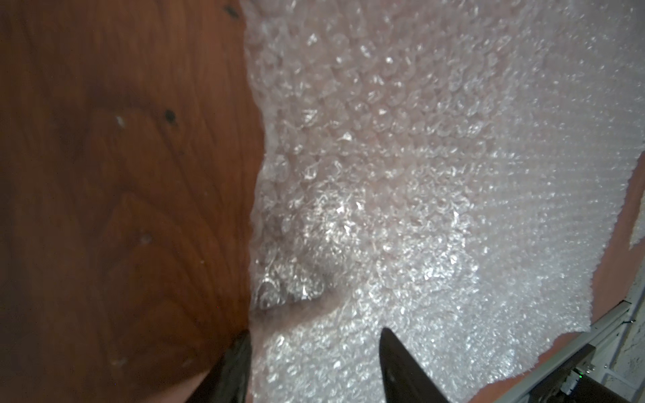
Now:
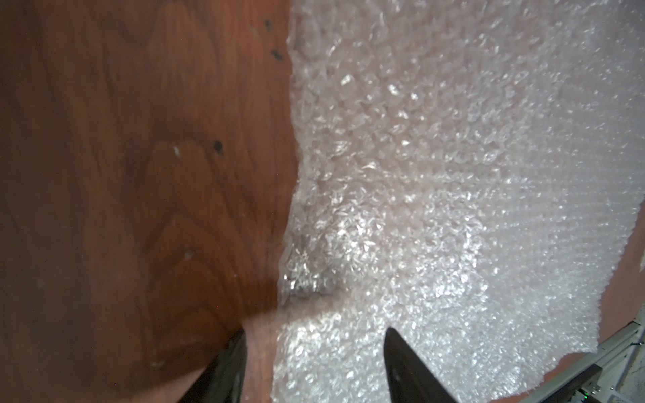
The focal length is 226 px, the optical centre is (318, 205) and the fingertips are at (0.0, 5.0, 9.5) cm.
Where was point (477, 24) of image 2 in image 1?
out of view
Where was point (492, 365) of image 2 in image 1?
[486, 349]
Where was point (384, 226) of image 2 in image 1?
[364, 204]
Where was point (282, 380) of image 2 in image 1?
[262, 374]
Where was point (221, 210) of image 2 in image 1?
[179, 188]
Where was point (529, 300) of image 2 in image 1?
[521, 280]
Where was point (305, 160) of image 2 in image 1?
[268, 129]
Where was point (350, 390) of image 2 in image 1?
[339, 381]
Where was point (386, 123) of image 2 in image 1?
[359, 89]
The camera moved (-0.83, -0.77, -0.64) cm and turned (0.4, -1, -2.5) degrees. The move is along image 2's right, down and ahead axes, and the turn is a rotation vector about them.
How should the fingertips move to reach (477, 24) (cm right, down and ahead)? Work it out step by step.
In image 1: out of view, so can't triangulate
Estimated depth ≈ 9.4 cm
Right of the camera ≈ 6.7 cm
Down from the camera ≈ -7.2 cm
From the fingertips = (right, down, depth) - fingertips = (6.7, -7.2, 9.4) - (0.0, 5.0, 9.5) = (6.7, -12.2, -0.1) cm
Between the fingers? no
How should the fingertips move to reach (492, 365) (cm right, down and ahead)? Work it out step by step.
In image 1: (486, 349)
Lens distortion: small
Without the rotation = (486, 349) rotated by (-0.4, 1, 2.5) degrees = (486, 361)
Shift in x = 486 - 492 = -6 px, too small to triangulate
Estimated depth ≈ 19.5 cm
Right of the camera ≈ 15.1 cm
Down from the camera ≈ 13.0 cm
From the fingertips = (right, down, depth) - fingertips = (15.1, 13.0, 19.5) - (0.0, 5.0, 9.5) = (15.1, 8.0, 10.0) cm
Between the fingers? no
